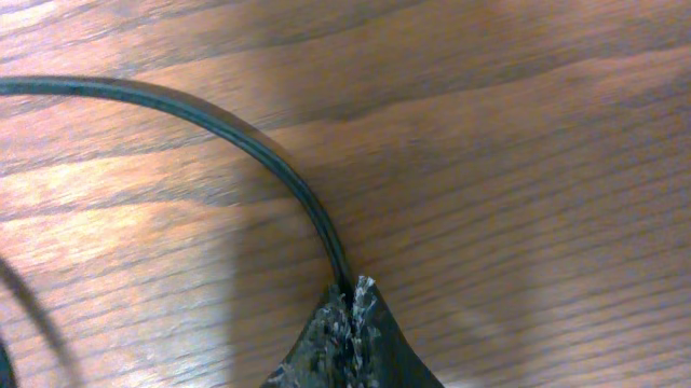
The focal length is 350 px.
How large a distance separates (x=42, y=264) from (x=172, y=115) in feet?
0.195

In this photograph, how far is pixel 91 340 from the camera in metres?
0.102

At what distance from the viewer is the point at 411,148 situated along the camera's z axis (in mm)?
99

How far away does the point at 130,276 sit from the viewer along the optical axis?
10.2cm

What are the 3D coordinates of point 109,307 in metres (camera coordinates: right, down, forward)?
(-0.069, 0.034, 0.102)

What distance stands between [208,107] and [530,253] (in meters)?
0.101

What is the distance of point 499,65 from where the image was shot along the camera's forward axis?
0.099 m

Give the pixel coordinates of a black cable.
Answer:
(216, 116)

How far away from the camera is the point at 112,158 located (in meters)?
0.105

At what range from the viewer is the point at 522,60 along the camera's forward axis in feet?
0.324

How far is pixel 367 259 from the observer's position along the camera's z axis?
98mm

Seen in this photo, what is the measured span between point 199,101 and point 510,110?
3.54 inches

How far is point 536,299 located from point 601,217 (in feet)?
0.095

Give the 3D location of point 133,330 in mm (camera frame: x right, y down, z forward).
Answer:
(-61, 40, 102)

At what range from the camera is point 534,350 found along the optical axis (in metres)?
0.094
